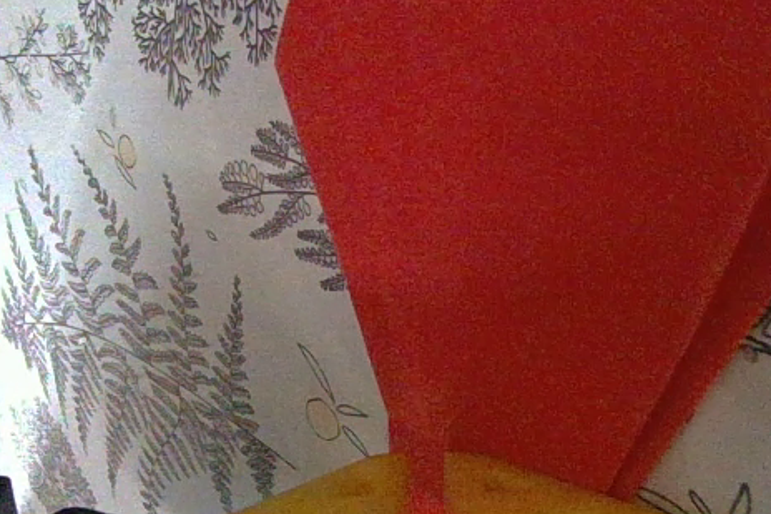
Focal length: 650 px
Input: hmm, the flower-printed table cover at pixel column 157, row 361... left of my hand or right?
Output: Left
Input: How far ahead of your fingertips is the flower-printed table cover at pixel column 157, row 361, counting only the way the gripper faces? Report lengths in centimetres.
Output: Approximately 5.6 cm
